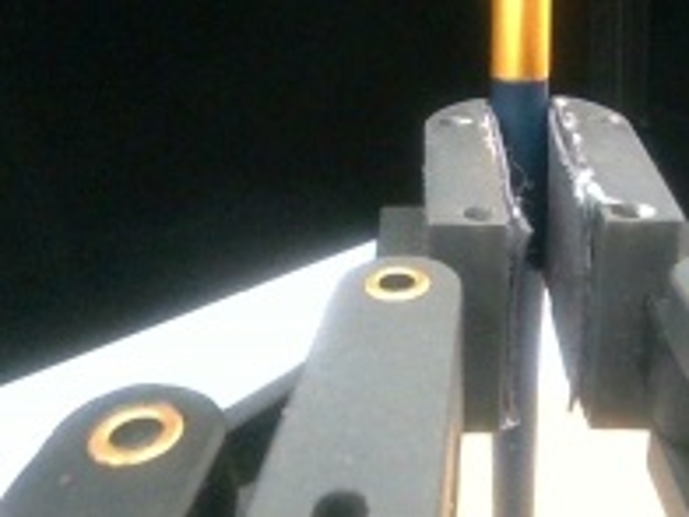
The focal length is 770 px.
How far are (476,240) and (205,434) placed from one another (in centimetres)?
3.4

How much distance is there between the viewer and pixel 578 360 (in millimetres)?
84

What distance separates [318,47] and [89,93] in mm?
283

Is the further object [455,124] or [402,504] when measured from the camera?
[455,124]

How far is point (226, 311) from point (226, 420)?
353mm

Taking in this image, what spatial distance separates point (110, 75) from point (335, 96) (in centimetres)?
28.2

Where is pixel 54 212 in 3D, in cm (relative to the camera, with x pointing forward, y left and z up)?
(94.5, 33.0, 5.6)

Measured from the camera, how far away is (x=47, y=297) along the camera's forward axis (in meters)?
0.97

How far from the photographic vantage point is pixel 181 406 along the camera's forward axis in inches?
2.57

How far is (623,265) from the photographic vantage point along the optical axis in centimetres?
7.8

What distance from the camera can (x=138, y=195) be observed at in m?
0.98

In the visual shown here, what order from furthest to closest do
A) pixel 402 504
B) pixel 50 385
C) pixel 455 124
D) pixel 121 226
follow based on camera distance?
pixel 121 226 → pixel 50 385 → pixel 455 124 → pixel 402 504

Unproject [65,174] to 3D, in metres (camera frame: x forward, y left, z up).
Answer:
(0.935, 0.317, 0.100)

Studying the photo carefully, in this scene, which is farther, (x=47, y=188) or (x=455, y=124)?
(x=47, y=188)

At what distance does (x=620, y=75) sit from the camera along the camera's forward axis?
118.9 cm

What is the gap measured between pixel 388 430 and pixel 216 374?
31.8 centimetres

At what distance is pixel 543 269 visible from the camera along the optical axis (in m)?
0.10

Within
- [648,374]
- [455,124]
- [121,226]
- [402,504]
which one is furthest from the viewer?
[121,226]

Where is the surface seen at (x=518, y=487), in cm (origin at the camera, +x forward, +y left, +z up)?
(11.7, -2.7, -3.5)

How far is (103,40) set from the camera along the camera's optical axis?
90.1 centimetres

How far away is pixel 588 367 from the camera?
3.26 inches

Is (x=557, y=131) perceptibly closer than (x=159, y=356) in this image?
Yes

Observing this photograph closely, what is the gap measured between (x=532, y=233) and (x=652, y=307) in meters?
0.03
